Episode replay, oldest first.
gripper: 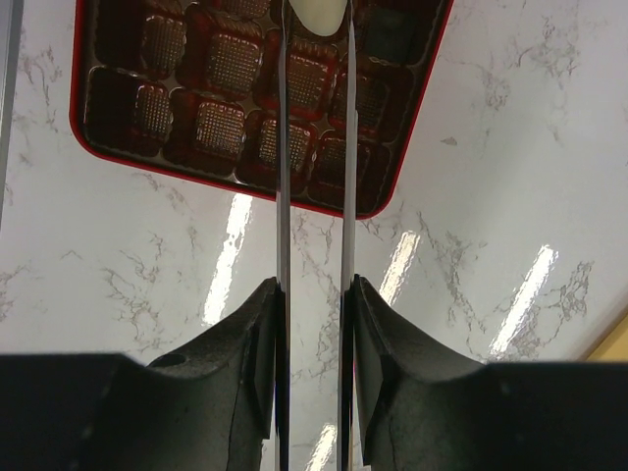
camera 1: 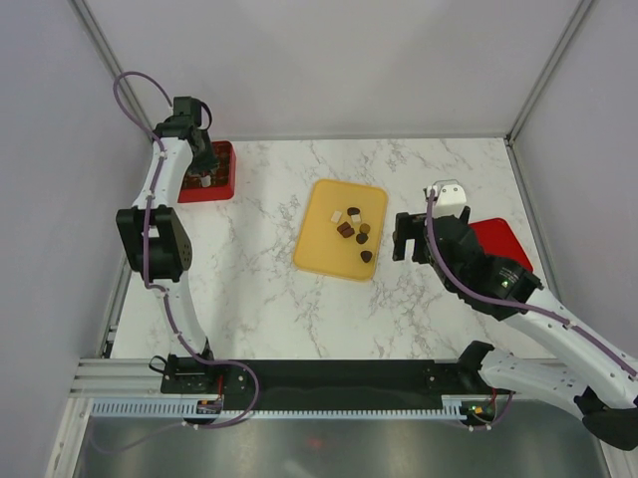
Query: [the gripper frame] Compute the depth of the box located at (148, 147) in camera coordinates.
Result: I'd estimate 22.9 cm.
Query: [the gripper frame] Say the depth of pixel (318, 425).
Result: The depth is 33.9 cm.
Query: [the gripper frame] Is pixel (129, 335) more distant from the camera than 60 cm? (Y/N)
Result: N.
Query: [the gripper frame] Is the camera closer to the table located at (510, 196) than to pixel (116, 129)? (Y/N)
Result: N.
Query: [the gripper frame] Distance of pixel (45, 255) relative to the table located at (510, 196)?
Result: Somewhere around 35.0 cm.
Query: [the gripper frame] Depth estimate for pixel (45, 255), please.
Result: Depth: 28.8 cm.
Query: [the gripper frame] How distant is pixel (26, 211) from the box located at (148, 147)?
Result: It comes to 12.7 cm.
